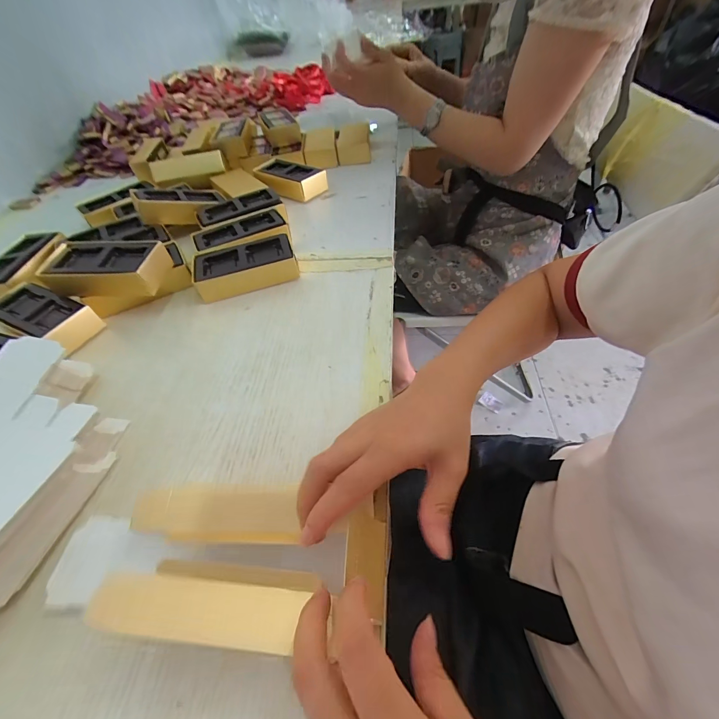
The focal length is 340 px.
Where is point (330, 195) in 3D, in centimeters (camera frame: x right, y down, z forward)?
(-4.6, -25.9, 53.4)

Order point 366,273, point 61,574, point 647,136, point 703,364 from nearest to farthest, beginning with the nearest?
point 703,364
point 61,574
point 366,273
point 647,136

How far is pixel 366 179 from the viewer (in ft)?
1.805

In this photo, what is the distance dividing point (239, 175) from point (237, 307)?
0.300m

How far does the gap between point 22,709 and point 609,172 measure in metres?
1.036

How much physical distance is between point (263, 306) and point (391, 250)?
0.574 ft

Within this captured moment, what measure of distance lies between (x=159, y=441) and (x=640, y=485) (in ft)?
1.160

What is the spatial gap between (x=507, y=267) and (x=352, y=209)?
34.5cm

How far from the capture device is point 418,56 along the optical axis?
0.626 meters

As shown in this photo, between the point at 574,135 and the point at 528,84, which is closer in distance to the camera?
the point at 528,84

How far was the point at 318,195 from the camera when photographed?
0.536m

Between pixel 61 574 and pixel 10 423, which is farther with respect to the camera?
pixel 10 423

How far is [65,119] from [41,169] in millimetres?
139

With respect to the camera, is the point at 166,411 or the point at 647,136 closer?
the point at 166,411

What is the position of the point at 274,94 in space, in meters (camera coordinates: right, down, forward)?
(-0.236, -0.740, 0.946)

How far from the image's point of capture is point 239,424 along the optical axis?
0.946 feet

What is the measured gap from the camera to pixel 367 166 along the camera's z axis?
590 mm

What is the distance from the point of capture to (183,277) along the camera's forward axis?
40.1 cm

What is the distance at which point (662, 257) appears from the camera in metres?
0.220

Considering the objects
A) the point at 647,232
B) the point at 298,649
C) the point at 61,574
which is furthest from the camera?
the point at 647,232

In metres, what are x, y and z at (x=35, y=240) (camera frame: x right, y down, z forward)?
(-0.444, -0.163, 0.464)

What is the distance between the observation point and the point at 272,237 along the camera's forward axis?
404 mm

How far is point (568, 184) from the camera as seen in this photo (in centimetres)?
62.7
